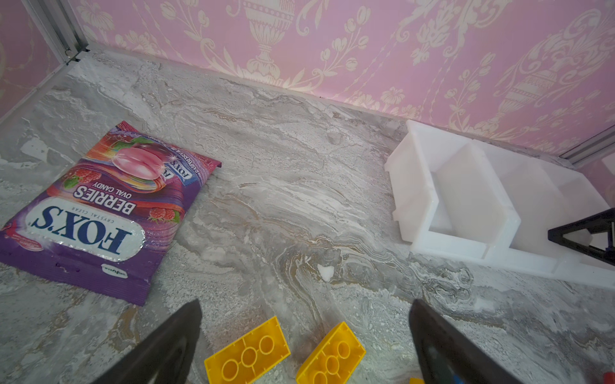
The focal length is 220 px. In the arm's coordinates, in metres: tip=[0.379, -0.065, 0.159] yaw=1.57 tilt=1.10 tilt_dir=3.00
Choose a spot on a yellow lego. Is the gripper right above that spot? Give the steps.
Yellow lego: pixel (253, 355)
Going straight down, the gripper lands at: (265, 333)
Error right in the picture ≈ -0.009 m
Error up in the picture ≈ -0.015 m
Picture right, in the arm's axes = (cos(yaw), sin(yaw)) = (cos(1.57), sin(1.57)) = (0.001, 1.000)
Picture up, in the arm's axes = (-sin(yaw), cos(yaw)) = (-1.000, 0.001)
Move = error right × picture right + error up × picture up = -0.009 × (0.001, 1.000) + (-0.015) × (-1.000, 0.001) = (0.015, -0.009) m
Target = tip + move = (0.379, -0.065) + (0.015, -0.009) = (0.394, -0.074) m
Length of the move = √(0.015² + (-0.009)²) = 0.017 m
Lined up (within 0.02 m)? 0.017 < 0.02, so yes
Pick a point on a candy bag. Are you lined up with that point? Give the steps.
Candy bag: pixel (90, 236)
Going straight down, the gripper lands at: (265, 333)
Error right in the picture ≈ -0.163 m
Error up in the picture ≈ 0.067 m
Picture right, in the arm's axes = (cos(yaw), sin(yaw)) = (cos(1.57), sin(1.57)) = (0.001, 1.000)
Picture up, in the arm's axes = (-sin(yaw), cos(yaw)) = (-1.000, 0.001)
Move = error right × picture right + error up × picture up = -0.163 × (0.001, 1.000) + 0.067 × (-1.000, 0.001) = (-0.067, -0.163) m
Target = tip + move = (0.379, -0.065) + (-0.067, -0.163) = (0.312, -0.228) m
Length of the move = √((-0.067)² + (-0.163)²) = 0.176 m
Lined up (within 0.02 m)? 0.176 ≥ 0.02, so no
